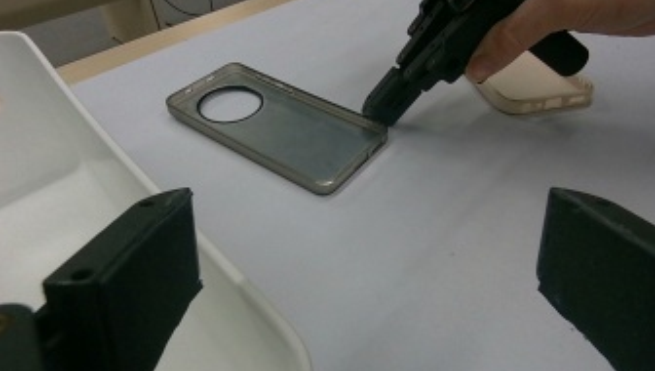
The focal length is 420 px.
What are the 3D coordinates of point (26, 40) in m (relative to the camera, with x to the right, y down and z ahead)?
(-0.162, -0.078, 0.228)

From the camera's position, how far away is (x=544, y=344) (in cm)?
19.3

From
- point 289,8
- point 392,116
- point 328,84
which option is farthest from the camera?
point 289,8

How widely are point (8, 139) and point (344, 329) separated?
9.30 inches

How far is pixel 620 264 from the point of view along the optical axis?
0.075 meters

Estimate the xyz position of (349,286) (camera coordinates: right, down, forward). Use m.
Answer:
(0.012, 0.052, 0.220)

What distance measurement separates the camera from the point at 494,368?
186 millimetres

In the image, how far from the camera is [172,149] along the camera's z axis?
0.309 meters

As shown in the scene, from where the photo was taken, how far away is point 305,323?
0.674 ft

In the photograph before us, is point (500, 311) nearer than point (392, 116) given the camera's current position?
Yes

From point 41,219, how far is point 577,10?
330mm

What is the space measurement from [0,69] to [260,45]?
234 mm

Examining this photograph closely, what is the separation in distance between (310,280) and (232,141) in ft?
0.440

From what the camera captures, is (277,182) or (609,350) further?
(277,182)

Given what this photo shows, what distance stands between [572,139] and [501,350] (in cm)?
18.2

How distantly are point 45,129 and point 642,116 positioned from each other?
0.426m

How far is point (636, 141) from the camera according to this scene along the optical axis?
297mm

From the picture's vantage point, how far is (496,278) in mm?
220

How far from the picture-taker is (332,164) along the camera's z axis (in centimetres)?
29.0

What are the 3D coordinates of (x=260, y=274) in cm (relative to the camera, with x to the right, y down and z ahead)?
(-3.6, 4.7, 22.7)

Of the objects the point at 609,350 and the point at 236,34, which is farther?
the point at 236,34

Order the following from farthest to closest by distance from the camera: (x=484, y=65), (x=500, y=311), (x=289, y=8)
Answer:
(x=289, y=8) > (x=484, y=65) > (x=500, y=311)

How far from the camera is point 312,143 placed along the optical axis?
30.8cm
